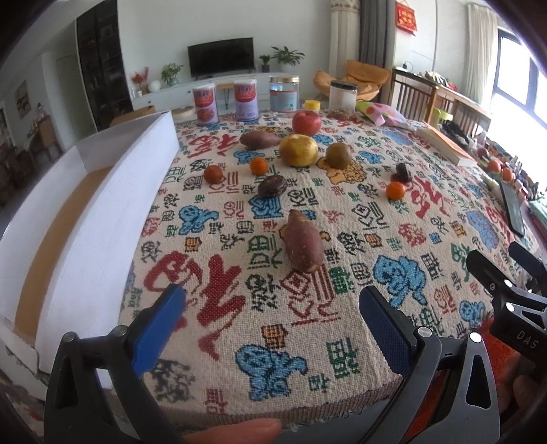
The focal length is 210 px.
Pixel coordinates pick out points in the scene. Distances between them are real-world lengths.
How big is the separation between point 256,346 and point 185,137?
0.51 m

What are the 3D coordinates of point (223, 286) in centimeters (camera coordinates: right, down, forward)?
(-4.9, 6.2, 20.9)

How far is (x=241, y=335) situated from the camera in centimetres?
17.4

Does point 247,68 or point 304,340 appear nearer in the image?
point 304,340

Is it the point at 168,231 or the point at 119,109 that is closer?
the point at 168,231

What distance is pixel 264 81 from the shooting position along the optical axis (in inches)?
88.79

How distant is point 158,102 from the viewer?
2.19 m

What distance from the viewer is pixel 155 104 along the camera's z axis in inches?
86.44

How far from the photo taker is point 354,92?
1.602 ft

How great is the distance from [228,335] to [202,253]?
0.10 m

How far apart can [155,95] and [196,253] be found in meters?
2.97

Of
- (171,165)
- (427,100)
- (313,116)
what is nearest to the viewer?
(171,165)

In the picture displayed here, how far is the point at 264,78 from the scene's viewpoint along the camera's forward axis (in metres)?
2.22

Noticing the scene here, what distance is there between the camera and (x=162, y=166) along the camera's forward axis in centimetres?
33.7

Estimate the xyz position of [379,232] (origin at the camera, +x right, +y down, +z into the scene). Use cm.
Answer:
(14.3, 0.8, 25.2)

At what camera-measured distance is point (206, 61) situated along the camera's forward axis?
2027 millimetres

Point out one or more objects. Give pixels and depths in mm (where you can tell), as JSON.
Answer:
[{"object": "kiwi", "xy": [338, 155], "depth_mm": 332}, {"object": "red apple", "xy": [307, 122], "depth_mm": 413}, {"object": "patterned tablecloth", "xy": [239, 307], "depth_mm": 193}, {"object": "sweet potato", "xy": [303, 245], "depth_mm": 198}, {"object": "open white box", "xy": [85, 219]}, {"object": "yellow pear", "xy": [298, 150], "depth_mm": 323}]

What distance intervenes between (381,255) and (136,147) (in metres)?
0.36
